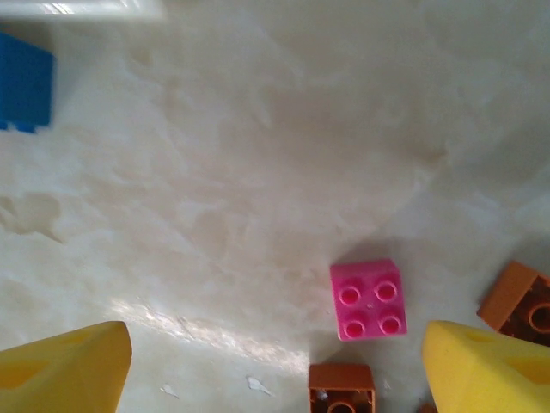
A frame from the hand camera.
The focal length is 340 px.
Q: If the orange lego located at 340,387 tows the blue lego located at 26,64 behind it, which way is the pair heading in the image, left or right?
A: Right
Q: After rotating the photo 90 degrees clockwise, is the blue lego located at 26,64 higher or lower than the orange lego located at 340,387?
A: Higher
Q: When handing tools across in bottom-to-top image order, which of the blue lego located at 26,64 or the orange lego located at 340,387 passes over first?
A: The orange lego
